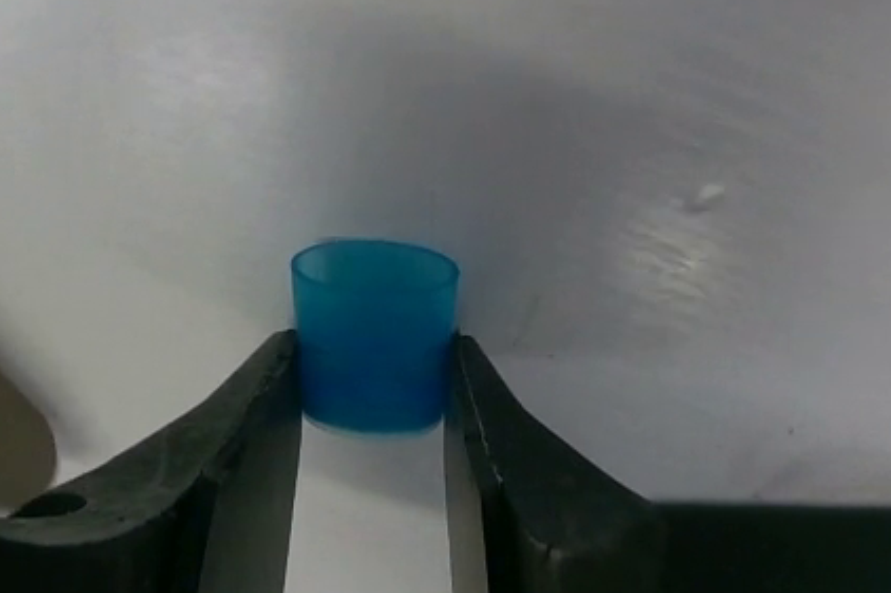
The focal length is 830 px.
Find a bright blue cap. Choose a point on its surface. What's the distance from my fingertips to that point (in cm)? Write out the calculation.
Where the fingertips would meet: at (372, 354), depth ≈ 14.9 cm
Bright blue cap: at (374, 300), depth ≈ 13.2 cm
Ahead = object depth − fingertip depth = 13.2 − 14.9 = -1.7 cm
Right of the fingertips ≈ 0.1 cm
Down from the fingertips ≈ -1.1 cm
Straight-line distance = √(ahead² + right² + down²) = √((-1.7)² + 0.1² + (-1.1)²) = 2.0 cm
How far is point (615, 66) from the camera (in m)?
0.121
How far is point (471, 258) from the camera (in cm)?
14.1
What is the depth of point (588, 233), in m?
0.137
